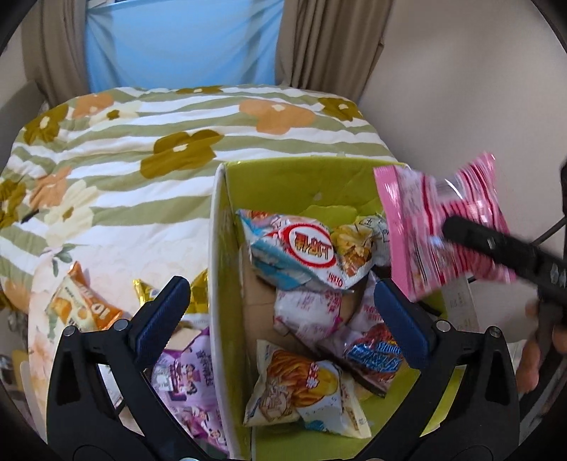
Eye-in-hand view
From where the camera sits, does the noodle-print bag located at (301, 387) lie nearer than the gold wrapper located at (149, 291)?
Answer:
Yes
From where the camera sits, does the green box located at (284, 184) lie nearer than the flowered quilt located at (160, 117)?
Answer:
Yes
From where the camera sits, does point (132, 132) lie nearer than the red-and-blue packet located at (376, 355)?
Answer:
No
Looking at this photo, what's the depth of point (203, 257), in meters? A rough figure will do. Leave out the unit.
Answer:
0.30
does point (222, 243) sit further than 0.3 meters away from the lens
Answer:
No
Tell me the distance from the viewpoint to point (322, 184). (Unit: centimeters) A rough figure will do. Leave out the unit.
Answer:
27
